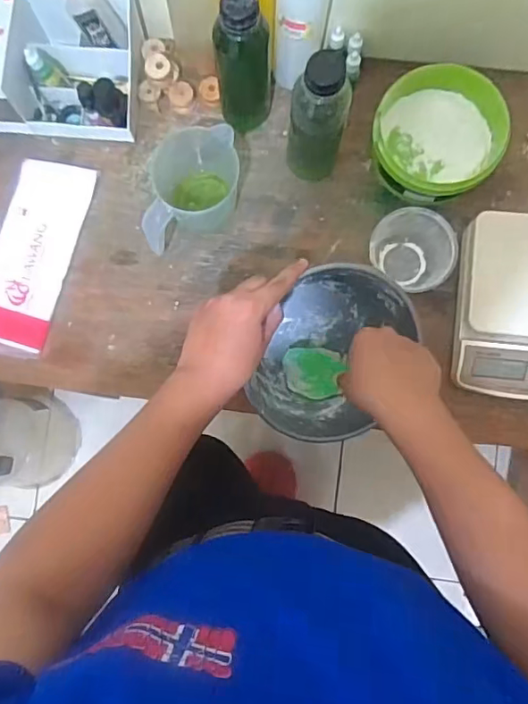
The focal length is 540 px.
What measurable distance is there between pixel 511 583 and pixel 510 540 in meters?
0.03

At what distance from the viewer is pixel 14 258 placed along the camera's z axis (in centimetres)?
69.9

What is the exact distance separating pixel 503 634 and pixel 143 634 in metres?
0.27

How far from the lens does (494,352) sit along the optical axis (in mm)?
665

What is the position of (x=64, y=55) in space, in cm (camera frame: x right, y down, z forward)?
(-25.9, -38.1, 70.6)

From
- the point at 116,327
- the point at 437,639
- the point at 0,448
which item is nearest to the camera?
the point at 437,639

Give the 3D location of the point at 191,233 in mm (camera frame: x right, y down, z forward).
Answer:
(-98, -157, 725)

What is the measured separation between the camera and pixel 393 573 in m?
0.40

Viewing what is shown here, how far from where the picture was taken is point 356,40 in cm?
70.6

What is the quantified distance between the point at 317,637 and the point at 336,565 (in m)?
0.12

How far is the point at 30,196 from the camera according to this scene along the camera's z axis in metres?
0.72

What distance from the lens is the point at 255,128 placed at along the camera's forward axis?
745mm

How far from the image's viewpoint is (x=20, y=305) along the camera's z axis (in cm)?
69.7

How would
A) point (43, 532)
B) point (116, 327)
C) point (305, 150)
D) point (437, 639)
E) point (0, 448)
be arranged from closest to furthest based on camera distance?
point (437, 639)
point (43, 532)
point (305, 150)
point (116, 327)
point (0, 448)

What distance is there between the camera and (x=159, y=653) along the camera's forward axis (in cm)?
26.2

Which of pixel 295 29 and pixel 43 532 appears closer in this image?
pixel 43 532

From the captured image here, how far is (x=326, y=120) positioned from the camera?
1.964 feet

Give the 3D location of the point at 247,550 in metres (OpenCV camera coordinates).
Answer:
(-0.015, 0.170, 0.445)

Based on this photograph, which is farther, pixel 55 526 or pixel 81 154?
pixel 81 154

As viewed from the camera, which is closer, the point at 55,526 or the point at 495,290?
the point at 55,526

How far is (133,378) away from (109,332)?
69 mm

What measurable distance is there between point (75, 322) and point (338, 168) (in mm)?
408

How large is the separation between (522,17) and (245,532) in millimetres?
706
